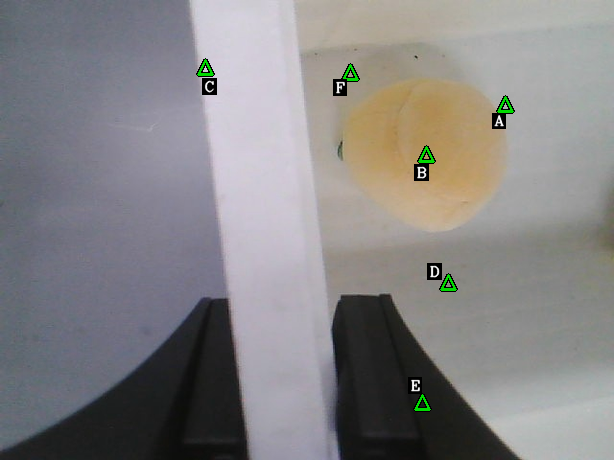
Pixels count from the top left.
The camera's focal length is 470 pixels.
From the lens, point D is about 30.7 cm away.
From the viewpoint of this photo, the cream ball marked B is 23.6 cm away.
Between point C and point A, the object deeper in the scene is point A.
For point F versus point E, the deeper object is point F.
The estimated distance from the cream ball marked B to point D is 10.9 cm.
